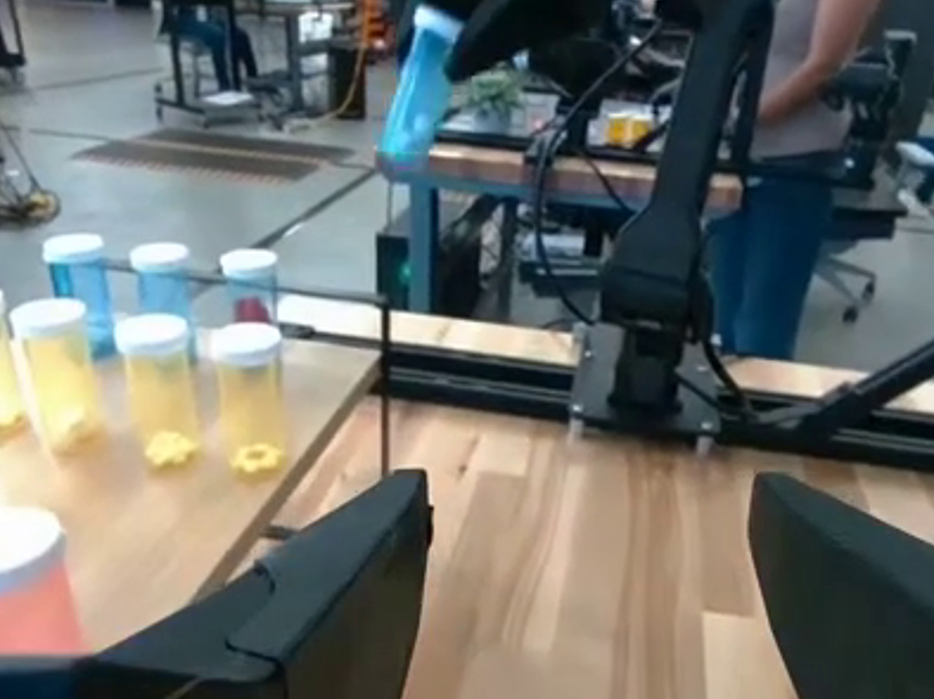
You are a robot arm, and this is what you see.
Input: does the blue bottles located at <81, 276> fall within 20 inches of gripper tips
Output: Yes.
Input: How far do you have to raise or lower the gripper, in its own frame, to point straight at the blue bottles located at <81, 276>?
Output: Down by 1.1 inches.
